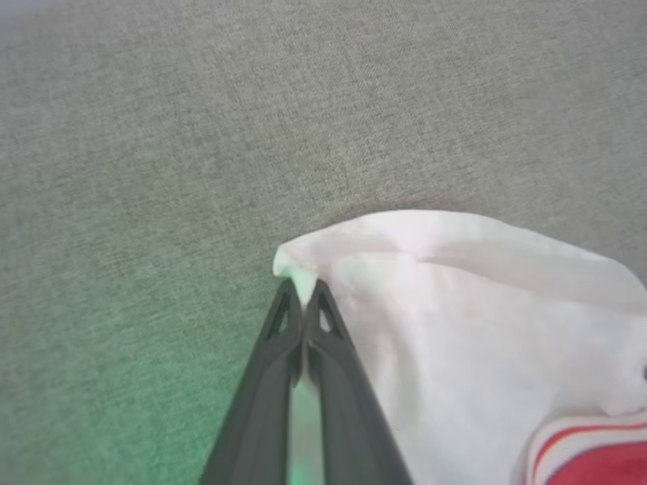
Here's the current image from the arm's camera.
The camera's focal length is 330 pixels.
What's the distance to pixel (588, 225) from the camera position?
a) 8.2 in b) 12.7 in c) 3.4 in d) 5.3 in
d) 5.3 in
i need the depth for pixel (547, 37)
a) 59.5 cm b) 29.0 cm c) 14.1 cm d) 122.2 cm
c) 14.1 cm
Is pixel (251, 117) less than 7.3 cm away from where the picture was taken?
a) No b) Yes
a) No
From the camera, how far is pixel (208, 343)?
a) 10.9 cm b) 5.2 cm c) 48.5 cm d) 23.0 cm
a) 10.9 cm
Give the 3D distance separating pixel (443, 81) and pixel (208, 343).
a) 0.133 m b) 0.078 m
a) 0.133 m
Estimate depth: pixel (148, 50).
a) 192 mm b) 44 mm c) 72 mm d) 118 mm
d) 118 mm
